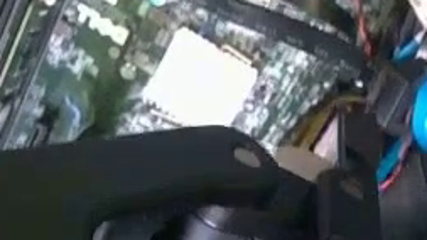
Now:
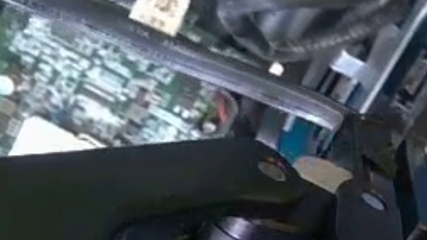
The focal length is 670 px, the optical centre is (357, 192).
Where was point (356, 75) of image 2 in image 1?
out of view
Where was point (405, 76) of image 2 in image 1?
out of view
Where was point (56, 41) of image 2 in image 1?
out of view
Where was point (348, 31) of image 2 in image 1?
out of view
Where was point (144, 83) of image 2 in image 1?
out of view
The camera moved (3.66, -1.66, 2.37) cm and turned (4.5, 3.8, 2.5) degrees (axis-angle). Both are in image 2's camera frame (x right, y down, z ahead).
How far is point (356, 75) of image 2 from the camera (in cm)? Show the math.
In image 1: out of view, so can't triangulate
Depth ≈ 23.2 cm
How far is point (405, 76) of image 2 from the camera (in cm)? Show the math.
In image 1: out of view, so can't triangulate
Depth ≈ 19.0 cm
